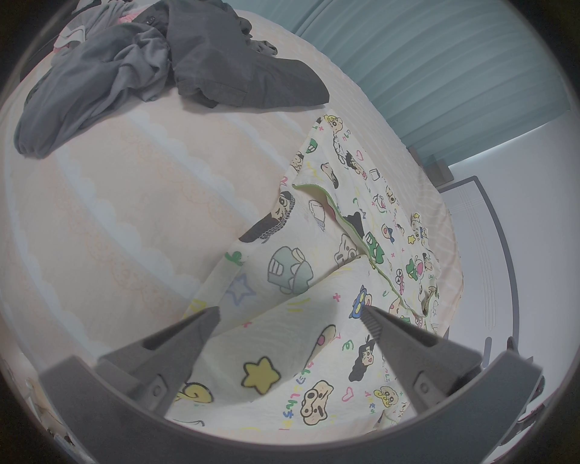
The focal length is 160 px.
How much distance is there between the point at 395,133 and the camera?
0.83 m

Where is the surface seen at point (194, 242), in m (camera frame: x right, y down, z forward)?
(-0.068, 0.008, 0.102)

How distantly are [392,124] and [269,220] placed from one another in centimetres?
163.6

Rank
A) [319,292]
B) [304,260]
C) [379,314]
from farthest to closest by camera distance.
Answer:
[304,260] → [319,292] → [379,314]

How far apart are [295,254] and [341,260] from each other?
69mm

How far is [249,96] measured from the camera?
0.14 m

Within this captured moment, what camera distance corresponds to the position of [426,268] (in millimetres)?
349

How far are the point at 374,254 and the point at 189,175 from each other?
0.24 meters

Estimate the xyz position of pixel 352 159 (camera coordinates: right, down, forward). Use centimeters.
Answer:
(11.8, -13.5, 26.1)

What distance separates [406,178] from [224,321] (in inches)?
29.27

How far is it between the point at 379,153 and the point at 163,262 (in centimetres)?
54.1

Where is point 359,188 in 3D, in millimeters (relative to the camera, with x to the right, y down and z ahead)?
(118, -74, 246)

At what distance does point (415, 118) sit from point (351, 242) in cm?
157.9

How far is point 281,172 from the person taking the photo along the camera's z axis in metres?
0.16

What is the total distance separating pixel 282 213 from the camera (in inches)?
4.97

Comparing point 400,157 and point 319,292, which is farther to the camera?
point 400,157

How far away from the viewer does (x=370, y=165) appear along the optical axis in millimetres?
297

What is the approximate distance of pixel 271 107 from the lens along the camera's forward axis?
0.18 metres

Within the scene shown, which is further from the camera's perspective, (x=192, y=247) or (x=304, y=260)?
(x=304, y=260)

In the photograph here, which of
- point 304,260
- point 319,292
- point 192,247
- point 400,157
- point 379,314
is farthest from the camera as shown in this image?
point 400,157

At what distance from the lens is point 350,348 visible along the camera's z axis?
152 mm

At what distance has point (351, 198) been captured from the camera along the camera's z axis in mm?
201

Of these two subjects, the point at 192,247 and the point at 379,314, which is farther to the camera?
the point at 192,247
